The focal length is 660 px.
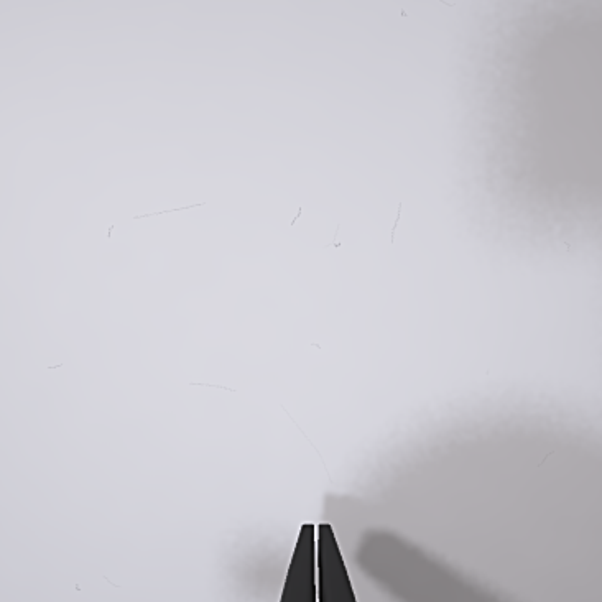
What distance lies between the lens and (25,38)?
0.542ft

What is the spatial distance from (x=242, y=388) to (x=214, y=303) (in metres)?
0.021

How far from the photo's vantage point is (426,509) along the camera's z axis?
0.486 ft

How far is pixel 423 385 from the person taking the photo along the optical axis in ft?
0.487

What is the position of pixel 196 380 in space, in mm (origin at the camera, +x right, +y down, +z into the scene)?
(-25, 19, 157)

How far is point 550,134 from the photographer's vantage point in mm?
144

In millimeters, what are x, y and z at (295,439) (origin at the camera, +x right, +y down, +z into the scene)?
(-1, 33, 153)

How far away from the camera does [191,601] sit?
6.19 inches

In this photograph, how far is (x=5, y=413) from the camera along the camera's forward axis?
166mm

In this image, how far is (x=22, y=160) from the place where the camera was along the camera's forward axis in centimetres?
16.5

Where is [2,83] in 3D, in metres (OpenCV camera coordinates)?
(-0.073, -0.053, 0.166)

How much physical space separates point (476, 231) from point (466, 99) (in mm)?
29

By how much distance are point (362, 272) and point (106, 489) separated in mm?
82

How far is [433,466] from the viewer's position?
0.485 ft

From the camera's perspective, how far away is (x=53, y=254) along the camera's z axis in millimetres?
164
